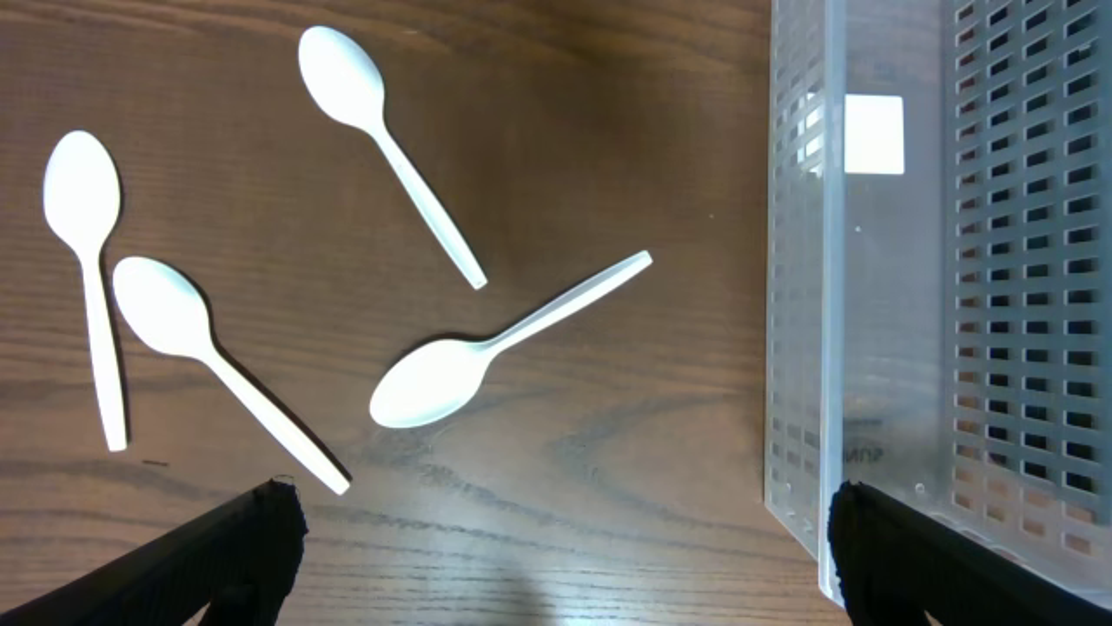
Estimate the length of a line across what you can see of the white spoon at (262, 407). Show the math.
True span ≈ 16.8 cm
Edge pixels: (118, 263), (344, 490)
Span in the image = √((344 - 118)² + (490 - 263)²) = 320 px
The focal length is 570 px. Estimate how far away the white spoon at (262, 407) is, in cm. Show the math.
Depth = focal length · true span / span in the image = 570 · 16.8 / 320 = 29.9 cm
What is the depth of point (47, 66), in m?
0.29
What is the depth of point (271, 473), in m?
0.30
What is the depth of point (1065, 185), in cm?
25.5
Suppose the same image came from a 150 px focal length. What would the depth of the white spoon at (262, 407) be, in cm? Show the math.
Depth = focal length · true span / span in the image = 150 · 16.8 / 320 = 7.9 cm
